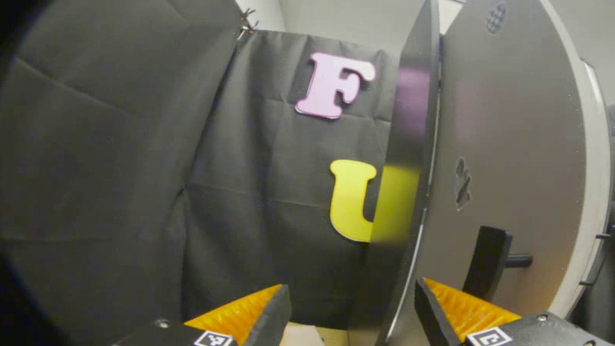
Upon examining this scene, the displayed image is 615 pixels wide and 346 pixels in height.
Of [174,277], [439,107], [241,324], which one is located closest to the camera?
[241,324]

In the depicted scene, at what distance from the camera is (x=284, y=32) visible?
3.188 ft

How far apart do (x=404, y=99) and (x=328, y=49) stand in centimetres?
63.7

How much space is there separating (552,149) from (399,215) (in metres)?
0.307

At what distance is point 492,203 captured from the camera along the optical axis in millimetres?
171

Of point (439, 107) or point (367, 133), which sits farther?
point (367, 133)

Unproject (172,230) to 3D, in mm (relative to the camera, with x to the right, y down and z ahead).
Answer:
(-467, 220, 726)

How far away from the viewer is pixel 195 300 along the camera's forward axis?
2.436ft

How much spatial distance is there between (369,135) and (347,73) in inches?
12.78

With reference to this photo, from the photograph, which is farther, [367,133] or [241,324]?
[367,133]

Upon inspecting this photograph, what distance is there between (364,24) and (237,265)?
2435 mm

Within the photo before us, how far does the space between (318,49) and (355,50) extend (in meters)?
0.171

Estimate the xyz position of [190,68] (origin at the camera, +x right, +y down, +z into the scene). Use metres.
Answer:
(-0.431, -0.405, 0.722)

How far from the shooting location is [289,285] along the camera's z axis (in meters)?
0.818

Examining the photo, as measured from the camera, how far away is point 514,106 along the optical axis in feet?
0.489

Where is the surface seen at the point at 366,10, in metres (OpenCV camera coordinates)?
(0.468, -1.683, 1.714)

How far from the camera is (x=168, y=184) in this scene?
2.356ft

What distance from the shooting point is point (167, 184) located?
71.0 cm

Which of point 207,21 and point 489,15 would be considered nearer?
point 489,15

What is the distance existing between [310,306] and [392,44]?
8.773ft

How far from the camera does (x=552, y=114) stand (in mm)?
100

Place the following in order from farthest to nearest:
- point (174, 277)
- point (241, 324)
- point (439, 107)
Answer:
point (174, 277), point (439, 107), point (241, 324)

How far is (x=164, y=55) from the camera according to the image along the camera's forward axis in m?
0.584
